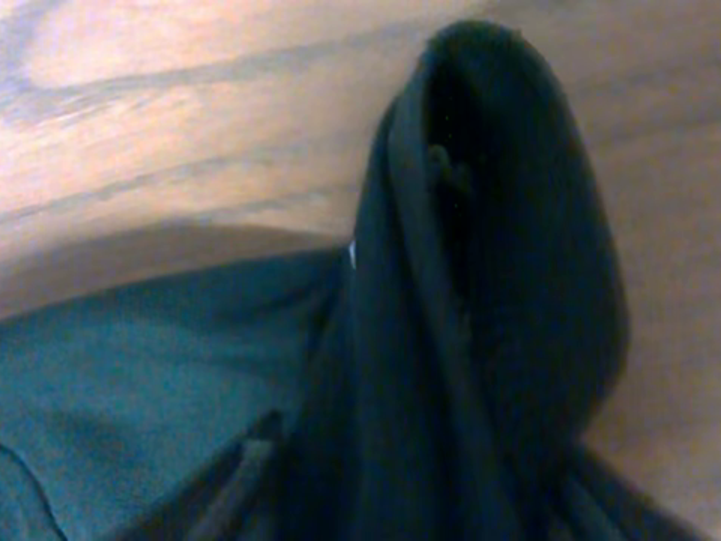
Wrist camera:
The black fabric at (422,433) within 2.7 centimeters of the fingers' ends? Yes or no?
Yes
